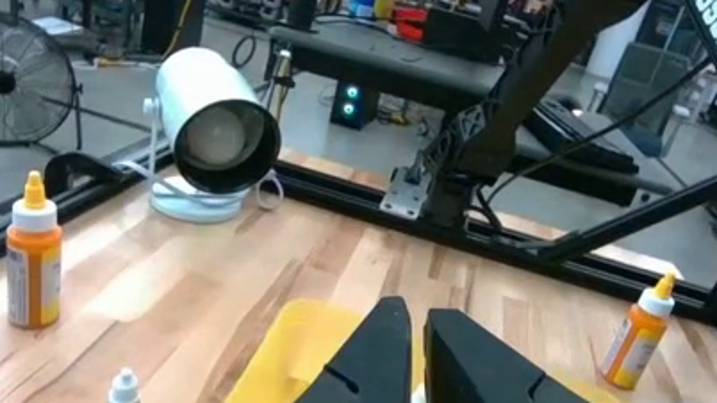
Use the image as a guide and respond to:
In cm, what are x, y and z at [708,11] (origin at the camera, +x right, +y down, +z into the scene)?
(23.5, -12.7, 38.5)

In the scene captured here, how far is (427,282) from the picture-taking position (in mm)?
662

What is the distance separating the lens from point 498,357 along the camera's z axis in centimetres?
7.8

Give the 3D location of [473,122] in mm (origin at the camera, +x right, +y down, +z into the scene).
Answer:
(128, -87, 642)

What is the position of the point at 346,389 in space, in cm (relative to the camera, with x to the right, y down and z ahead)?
(-0.1, 2.2, 6.8)

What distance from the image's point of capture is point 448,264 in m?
0.704

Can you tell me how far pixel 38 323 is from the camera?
44.2cm

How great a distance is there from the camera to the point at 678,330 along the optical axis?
0.681 meters

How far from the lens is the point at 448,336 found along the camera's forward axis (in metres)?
0.086

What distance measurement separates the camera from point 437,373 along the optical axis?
3.40 inches

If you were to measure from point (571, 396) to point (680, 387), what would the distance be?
23.68 inches

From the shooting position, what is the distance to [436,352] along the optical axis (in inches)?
3.42

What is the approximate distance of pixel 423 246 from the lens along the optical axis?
731 mm
